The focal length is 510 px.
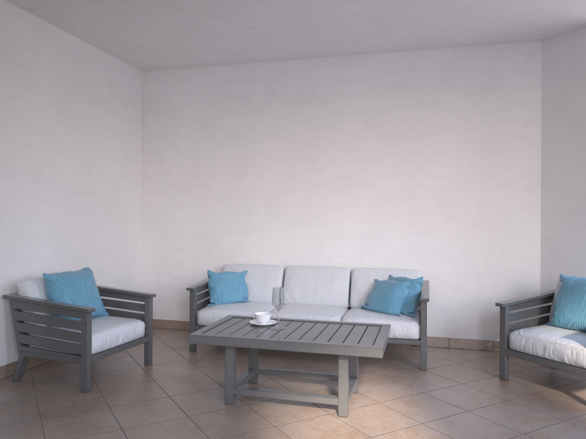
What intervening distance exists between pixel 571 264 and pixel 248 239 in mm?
3081

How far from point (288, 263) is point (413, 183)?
1.50m

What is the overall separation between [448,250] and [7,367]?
392 cm

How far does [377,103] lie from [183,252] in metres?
2.62

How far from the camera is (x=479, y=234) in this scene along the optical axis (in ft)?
15.8

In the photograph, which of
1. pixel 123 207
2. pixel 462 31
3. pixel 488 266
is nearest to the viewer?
pixel 462 31

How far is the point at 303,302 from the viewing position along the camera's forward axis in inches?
194

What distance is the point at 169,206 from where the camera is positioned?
565 cm

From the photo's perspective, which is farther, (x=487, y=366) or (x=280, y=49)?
(x=280, y=49)

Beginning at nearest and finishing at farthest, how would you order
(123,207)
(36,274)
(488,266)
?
(36,274) < (488,266) < (123,207)

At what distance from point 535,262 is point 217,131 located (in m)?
3.45

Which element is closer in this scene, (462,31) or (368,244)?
(462,31)

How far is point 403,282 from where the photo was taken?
449cm

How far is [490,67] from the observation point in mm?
4794

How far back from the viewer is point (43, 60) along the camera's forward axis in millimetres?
4273

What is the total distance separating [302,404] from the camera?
11.1ft

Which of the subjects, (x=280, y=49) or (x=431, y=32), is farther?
(x=280, y=49)

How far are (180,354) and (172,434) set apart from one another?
1728mm

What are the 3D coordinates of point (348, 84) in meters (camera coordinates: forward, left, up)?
(5.14, -0.57, 1.36)

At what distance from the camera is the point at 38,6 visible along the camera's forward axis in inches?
157

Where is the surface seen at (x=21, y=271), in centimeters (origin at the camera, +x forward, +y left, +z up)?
(405, 217, -41)

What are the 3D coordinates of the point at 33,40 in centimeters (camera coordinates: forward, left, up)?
(416, 213, 147)

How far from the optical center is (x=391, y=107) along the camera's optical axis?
503 centimetres
